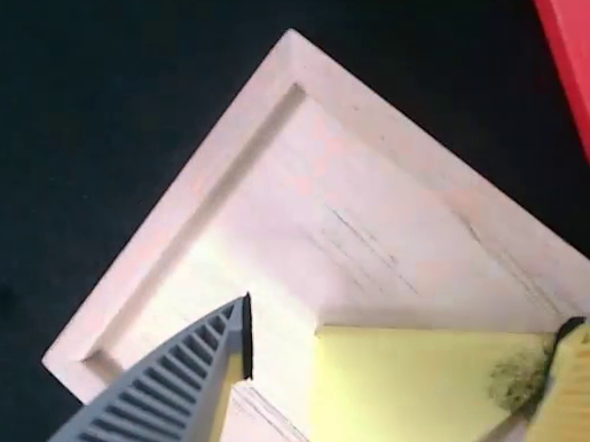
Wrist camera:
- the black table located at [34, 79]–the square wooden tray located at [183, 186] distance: 6 cm
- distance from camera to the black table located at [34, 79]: 16 cm
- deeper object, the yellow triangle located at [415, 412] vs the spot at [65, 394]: the spot at [65, 394]
